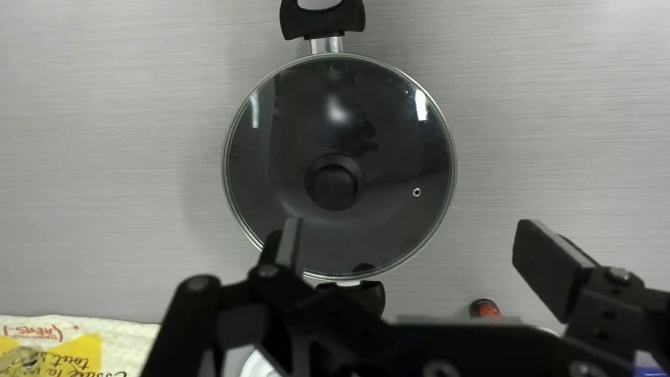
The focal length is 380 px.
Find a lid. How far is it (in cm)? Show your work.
Position in the image: (315, 148)
Endpoints: (240, 108), (439, 222)
Size in the image = √((439 − 240)² + (222 − 108)²) = 229 px
True size ≈ 23.9 cm
Depth = focal length × true size / size in the image = 380 × 23.9 / 229 = 39.7 cm
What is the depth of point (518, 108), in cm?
47.9
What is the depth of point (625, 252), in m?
0.522
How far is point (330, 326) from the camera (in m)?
0.088
